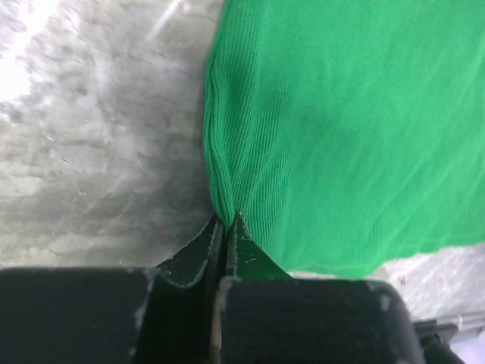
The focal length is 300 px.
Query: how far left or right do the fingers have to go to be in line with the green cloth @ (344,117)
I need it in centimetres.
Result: Right 6.6 centimetres.
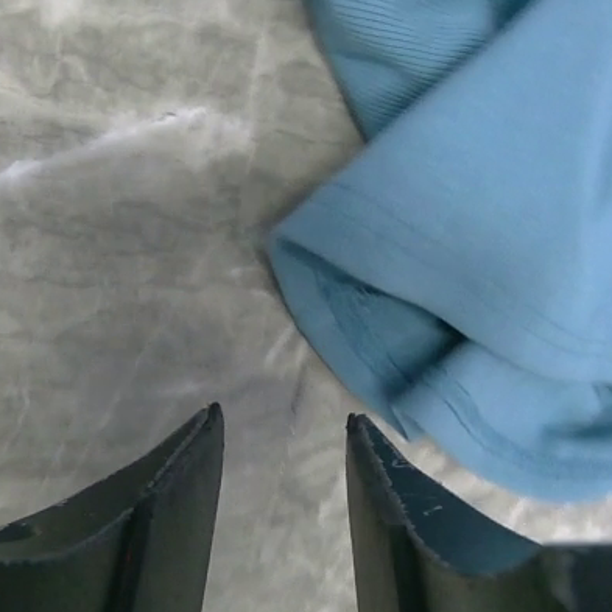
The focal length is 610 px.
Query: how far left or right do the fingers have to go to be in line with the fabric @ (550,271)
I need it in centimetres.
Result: Right 7.7 centimetres.
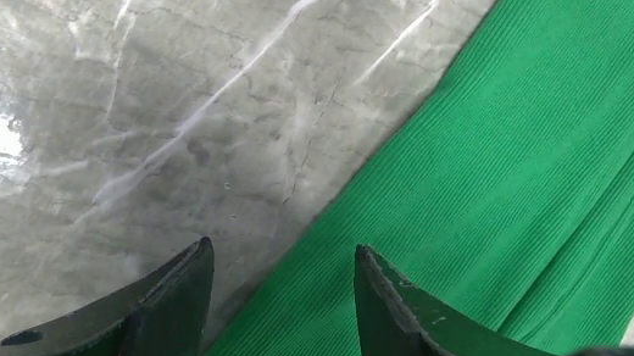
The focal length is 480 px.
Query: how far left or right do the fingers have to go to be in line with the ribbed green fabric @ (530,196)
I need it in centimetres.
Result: Right 9.5 centimetres.
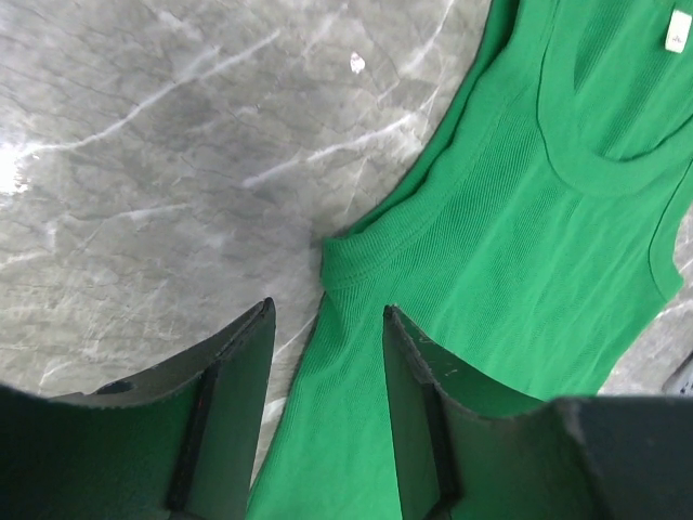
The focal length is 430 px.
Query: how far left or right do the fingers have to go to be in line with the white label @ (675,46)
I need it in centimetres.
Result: Right 19.4 centimetres.
